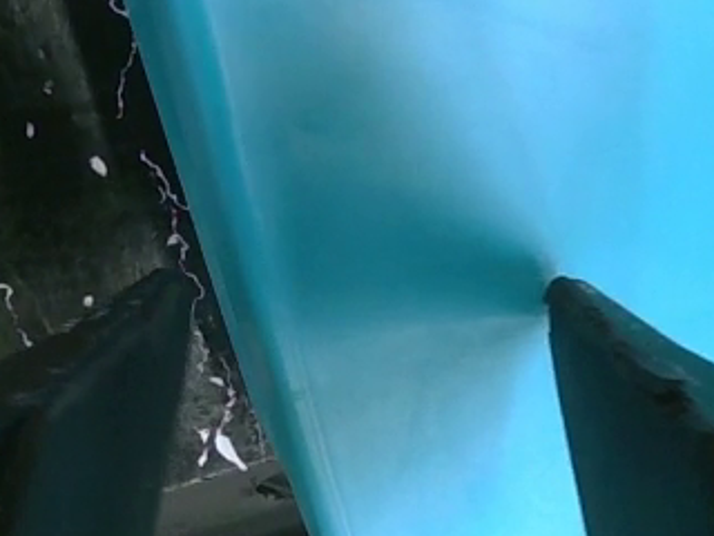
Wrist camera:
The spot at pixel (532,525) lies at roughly 6.4 in from the camera.
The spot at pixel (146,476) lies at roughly 5.0 in from the camera.
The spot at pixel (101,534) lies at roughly 4.2 in from the camera.
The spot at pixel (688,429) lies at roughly 3.4 in from the camera.
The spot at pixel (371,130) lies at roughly 4.8 in from the camera.
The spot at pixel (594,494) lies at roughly 4.9 in from the camera.
